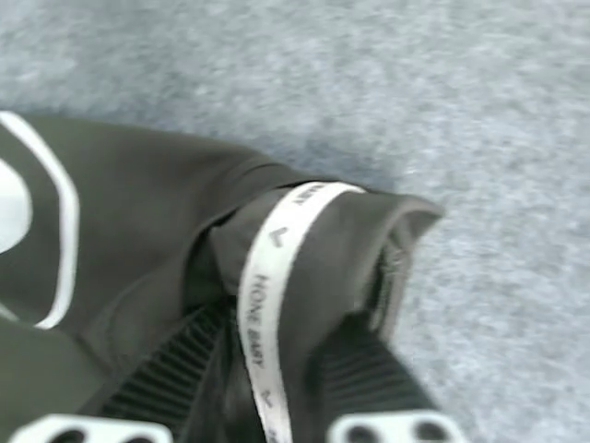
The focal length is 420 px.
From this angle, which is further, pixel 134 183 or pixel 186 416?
pixel 134 183

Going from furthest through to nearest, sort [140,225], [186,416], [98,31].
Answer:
[98,31]
[140,225]
[186,416]

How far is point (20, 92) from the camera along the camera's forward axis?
15.8 cm

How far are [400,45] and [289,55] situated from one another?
3.9 cm

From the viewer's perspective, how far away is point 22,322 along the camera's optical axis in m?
0.137

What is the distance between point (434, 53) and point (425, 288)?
3.18 inches

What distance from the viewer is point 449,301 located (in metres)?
0.141

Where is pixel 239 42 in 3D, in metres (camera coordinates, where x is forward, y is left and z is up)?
(0.152, 0.018, 0.063)

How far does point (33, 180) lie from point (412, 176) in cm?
12.6

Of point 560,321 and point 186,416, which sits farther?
point 560,321

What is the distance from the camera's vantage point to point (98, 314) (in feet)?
0.448

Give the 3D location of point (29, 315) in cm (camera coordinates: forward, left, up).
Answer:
(13.7, 8.5, -3.2)

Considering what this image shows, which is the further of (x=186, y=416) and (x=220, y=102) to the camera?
(x=220, y=102)

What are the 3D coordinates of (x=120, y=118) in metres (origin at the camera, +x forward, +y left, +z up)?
(0.155, 0.062, 0.036)

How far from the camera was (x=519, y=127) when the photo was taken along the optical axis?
5.63 inches

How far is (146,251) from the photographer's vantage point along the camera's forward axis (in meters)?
0.136

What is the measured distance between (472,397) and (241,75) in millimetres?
136

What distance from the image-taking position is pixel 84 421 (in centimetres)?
7.2

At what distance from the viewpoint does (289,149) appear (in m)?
0.149

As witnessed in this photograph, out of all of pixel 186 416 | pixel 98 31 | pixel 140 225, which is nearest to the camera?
pixel 186 416

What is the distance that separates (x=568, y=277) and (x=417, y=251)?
0.162 feet

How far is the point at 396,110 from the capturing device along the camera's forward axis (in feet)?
0.480

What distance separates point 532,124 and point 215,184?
0.108 metres
